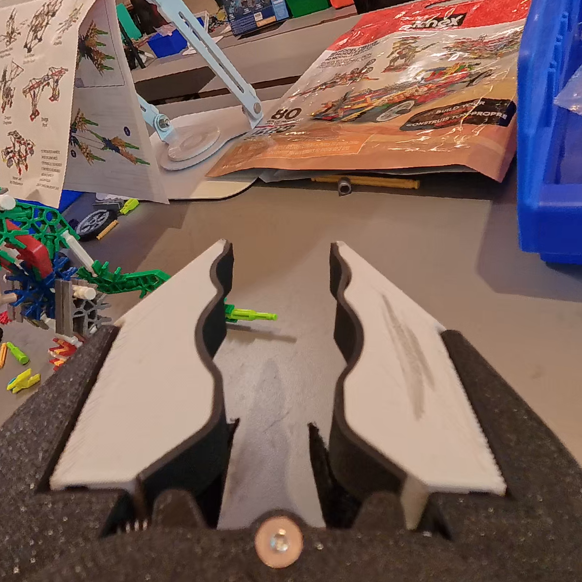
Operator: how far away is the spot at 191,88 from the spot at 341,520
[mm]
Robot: approx 619 millimetres
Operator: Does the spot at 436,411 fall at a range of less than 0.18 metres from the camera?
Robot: Yep.
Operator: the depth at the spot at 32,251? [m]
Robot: The spot at 32,251 sits about 0.180 metres away.
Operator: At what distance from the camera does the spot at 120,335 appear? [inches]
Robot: About 3.5 inches.
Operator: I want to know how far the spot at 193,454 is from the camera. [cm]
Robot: Its depth is about 6.8 centimetres.
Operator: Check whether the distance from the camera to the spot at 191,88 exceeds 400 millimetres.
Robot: Yep.
